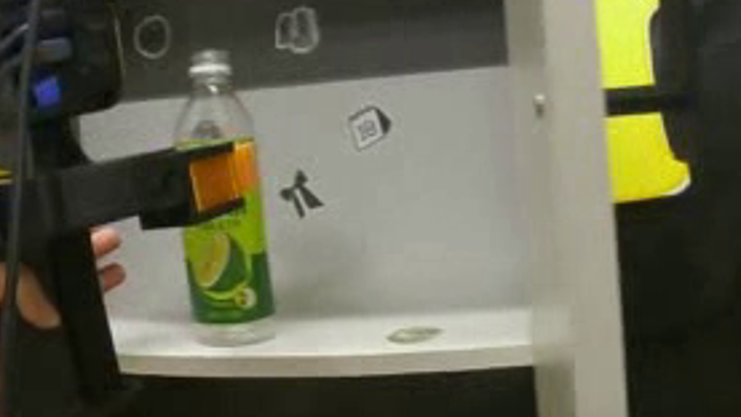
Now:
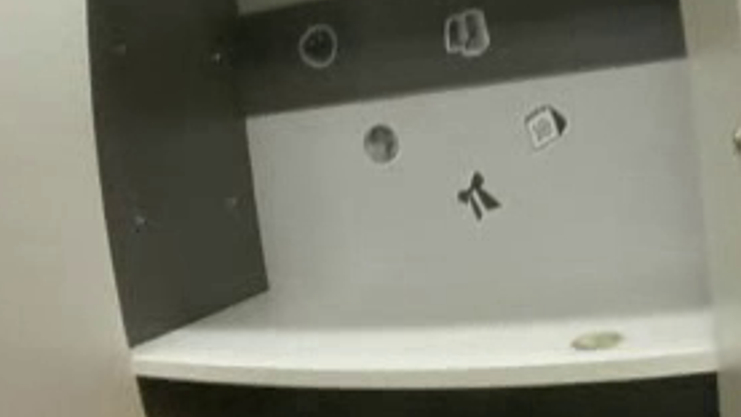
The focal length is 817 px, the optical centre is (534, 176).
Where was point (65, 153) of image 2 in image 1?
out of view
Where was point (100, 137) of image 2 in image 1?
out of view
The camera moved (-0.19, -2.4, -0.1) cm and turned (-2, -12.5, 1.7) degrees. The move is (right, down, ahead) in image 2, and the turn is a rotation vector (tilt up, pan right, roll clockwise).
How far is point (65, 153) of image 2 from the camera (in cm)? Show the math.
In image 1: out of view, so can't triangulate
Depth: about 52.9 cm
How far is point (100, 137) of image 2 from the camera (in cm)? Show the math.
In image 1: out of view, so can't triangulate
Depth: about 57.5 cm
